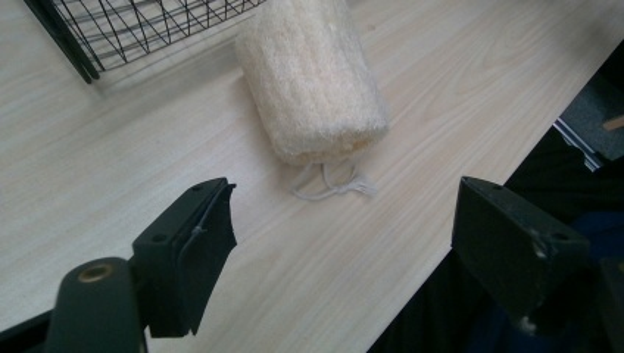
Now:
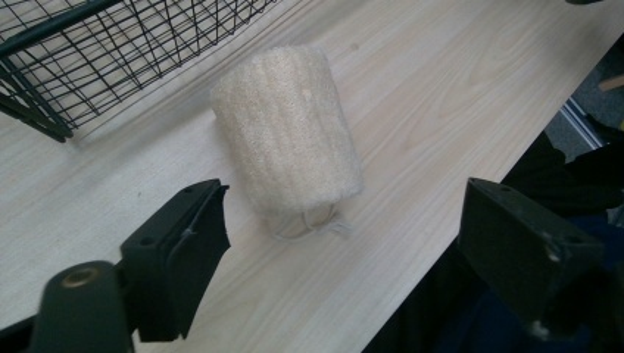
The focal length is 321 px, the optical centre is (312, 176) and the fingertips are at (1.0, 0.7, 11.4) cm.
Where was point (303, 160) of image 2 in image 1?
[329, 84]
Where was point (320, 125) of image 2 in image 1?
[344, 56]
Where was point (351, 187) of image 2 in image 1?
[376, 119]
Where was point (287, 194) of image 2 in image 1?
[313, 117]
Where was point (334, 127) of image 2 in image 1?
[358, 63]
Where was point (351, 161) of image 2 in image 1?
[376, 95]
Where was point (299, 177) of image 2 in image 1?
[325, 100]
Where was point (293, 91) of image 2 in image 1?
[319, 21]
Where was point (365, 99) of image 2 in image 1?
[383, 72]
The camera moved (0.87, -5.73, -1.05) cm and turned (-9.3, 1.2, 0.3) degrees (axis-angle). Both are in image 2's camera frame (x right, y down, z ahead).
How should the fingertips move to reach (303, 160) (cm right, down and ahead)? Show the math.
Match in image 1: (329, 84)
Lens distortion: small
With the camera's turn undone = (329, 84) rotated by (9.3, -1.2, -0.3) degrees = (322, 24)
Parallax in y = 24 − 160 = -136 px
Pixels from centre = 24 − 176 = -152 px
Depth = (focal length × move down − pixels from centre × move ahead) ÷ parallax = (321 × (-5.73) − (-152) × (-1.05)) ÷ (-136) = (-1839.33 − 159.6) ÷ (-136) = -1998.93 ÷ (-136) = 14.7 cm
Right of the camera = (x − centre x) × depth ÷ focal length = (303 − 312) × 14.7 ÷ 321 = -0.4 cm
Down from the camera = (y − centre y) × depth ÷ focal length = (160 − 176) × 14.7 ÷ 321 = -0.7 cm
From the fingertips = (right, down, depth) − fingertips = (-0.4, -0.7, 14.7) − (1.0, 0.7, 11.4) = (-1.4, -1.4, 3.3) cm
If I closed now, would that point be between the fingertips? no
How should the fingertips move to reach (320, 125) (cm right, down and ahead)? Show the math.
Match in image 1: (344, 56)
Lens distortion: small
With the camera's turn undone = (344, 56) rotated by (9.3, -1.2, -0.3) degrees = (339, -8)
Parallax in y = -8 − 125 = -133 px
Pixels from centre = -8 − 176 = -184 px
Depth = (focal length × move down − pixels from centre × move ahead) ÷ parallax = (321 × (-5.73) − (-184) × (-1.05)) ÷ (-133) = (-1839.33 − 193.2) ÷ (-133) = -2032.53 ÷ (-133) = 15.3 cm
Right of the camera = (x − centre x) × depth ÷ focal length = (320 − 312) × 15.3 ÷ 321 = 0.4 cm
Down from the camera = (y − centre y) × depth ÷ focal length = (125 − 176) × 15.3 ÷ 321 = -2.4 cm
From the fingertips = (right, down, depth) − fingertips = (0.4, -2.4, 15.3) − (1.0, 0.7, 11.4) = (-0.6, -3.1, 3.9) cm
If I closed now, would that point be between the fingertips? no
